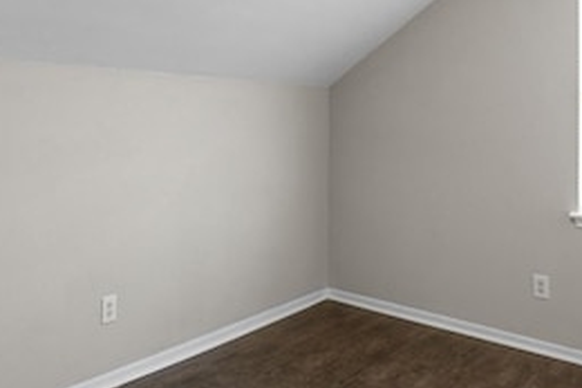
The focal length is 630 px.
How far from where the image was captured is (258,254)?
392 cm

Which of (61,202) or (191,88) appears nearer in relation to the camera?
(61,202)

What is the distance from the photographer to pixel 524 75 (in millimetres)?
3477

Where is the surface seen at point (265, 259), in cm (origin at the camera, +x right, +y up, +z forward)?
(-16, -38, 397)

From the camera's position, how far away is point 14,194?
8.57ft

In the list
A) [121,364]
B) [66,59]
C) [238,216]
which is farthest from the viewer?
[238,216]

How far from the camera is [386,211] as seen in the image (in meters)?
4.16

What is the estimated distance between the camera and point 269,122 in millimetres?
3873

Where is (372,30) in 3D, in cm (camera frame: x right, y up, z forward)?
(50, 101, 376)

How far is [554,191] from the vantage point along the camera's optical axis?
3.48 metres

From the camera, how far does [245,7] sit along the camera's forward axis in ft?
9.50

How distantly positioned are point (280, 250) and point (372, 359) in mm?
931

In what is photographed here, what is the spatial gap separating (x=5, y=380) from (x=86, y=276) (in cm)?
52

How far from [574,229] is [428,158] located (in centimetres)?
90

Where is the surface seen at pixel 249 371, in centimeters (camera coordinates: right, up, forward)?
(-22, -88, 333)

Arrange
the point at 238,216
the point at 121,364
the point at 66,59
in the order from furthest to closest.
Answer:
the point at 238,216 > the point at 121,364 > the point at 66,59

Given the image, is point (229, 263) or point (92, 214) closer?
point (92, 214)

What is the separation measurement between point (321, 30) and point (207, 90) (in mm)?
726

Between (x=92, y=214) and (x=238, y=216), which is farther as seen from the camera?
(x=238, y=216)

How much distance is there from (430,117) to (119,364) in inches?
88.2

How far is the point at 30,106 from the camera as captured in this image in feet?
8.58

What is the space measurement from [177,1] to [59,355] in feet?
5.40

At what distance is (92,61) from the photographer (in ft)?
9.18
